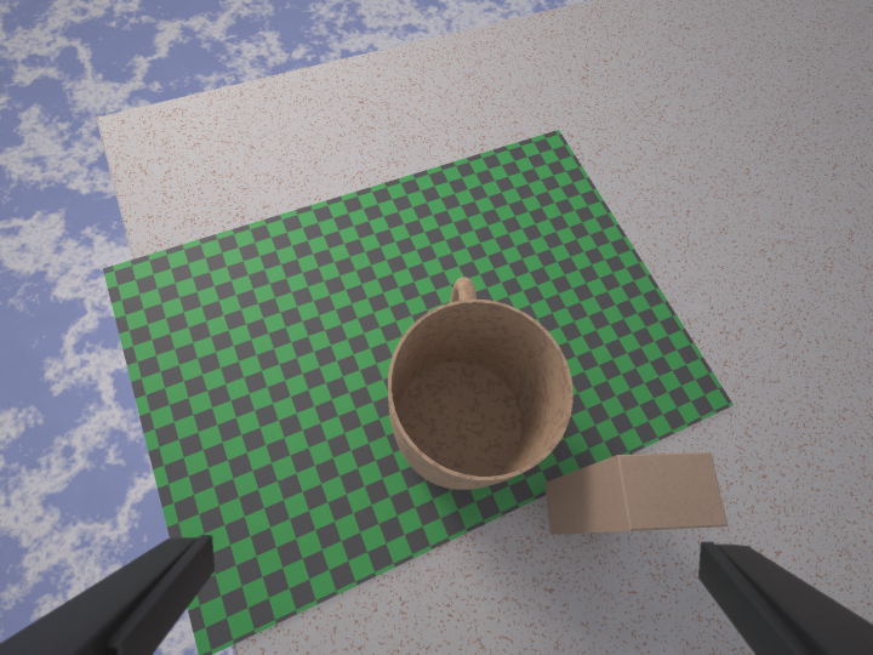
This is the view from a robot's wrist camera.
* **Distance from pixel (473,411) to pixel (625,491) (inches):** 5
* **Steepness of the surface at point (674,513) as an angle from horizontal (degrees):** 0
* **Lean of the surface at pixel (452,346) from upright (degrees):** 4
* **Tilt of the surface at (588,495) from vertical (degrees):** 0
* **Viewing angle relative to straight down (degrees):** 22
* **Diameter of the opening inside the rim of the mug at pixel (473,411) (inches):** 4
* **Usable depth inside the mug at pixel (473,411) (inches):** 4
